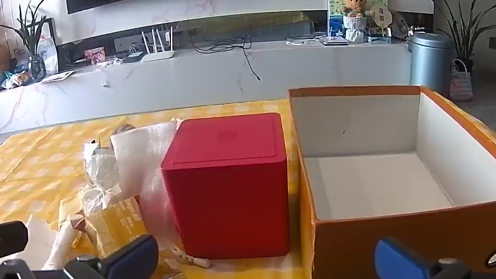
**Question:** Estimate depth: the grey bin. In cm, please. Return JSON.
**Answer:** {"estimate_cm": 157.3}

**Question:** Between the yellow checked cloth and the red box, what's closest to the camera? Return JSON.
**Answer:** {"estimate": "red box"}

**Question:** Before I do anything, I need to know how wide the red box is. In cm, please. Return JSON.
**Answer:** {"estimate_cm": 11.1}

